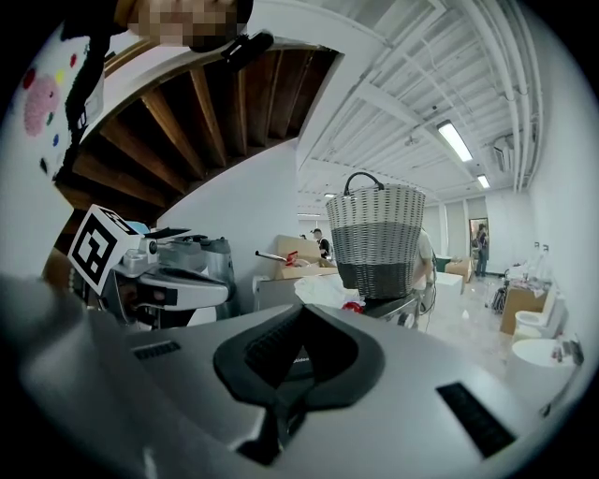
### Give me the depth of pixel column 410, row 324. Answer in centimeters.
36.7

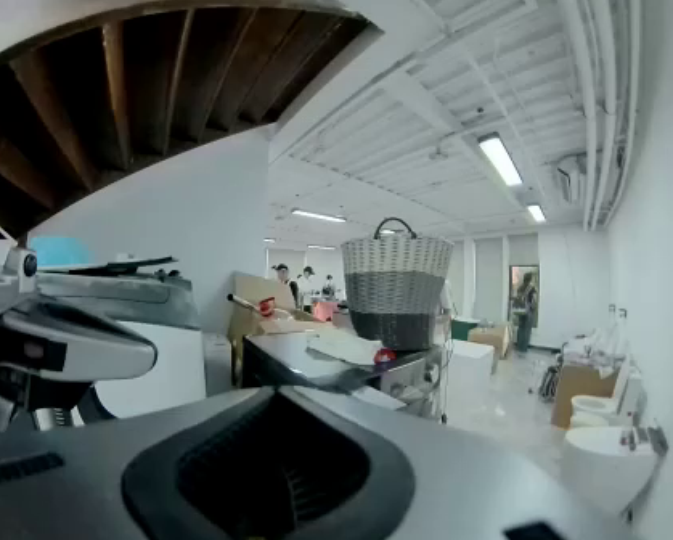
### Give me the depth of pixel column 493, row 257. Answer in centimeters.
508.7

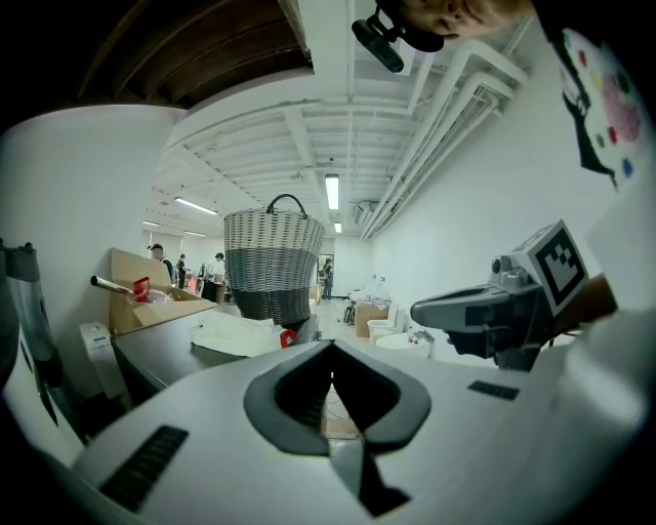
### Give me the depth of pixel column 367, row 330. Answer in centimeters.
281.4

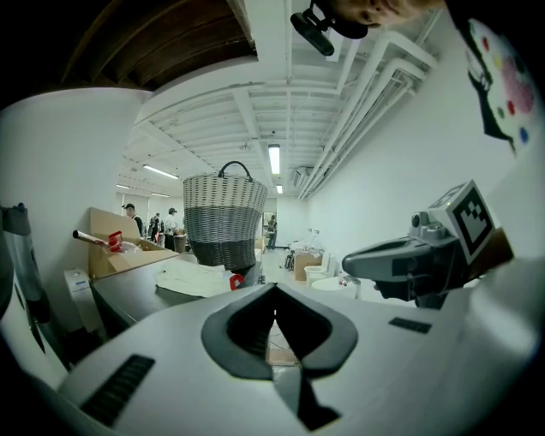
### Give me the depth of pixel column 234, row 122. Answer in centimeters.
175.0

